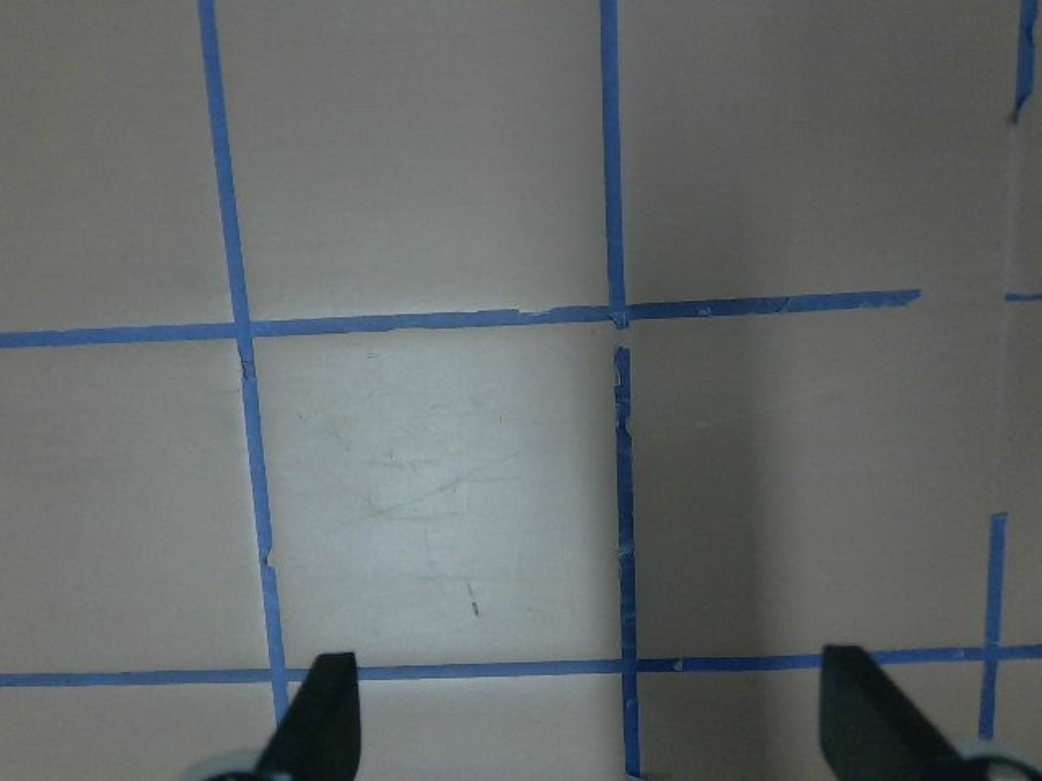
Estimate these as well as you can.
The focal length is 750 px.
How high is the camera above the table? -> It's 48.0 cm up.
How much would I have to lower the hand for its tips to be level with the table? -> The drop is 33.1 cm.
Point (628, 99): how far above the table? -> Its height is 0.0 cm.
